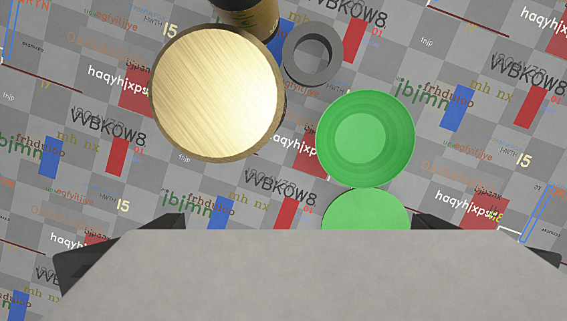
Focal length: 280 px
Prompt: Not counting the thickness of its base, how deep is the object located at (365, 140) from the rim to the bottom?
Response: 1.7 cm

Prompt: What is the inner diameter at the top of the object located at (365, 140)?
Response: 8.3 cm

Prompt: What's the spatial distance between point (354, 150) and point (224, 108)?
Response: 14.5 cm

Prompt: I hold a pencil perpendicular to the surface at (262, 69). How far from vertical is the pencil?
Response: 0°

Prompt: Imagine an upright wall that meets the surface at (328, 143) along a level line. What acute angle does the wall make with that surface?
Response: 51°

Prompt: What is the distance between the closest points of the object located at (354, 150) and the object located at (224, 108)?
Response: 2.9 cm

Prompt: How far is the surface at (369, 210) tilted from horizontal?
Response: 0°

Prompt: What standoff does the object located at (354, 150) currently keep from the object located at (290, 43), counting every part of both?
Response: 1.7 cm

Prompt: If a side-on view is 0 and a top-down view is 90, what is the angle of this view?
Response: 80°

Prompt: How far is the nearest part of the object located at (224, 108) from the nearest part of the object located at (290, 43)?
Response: 0.8 cm

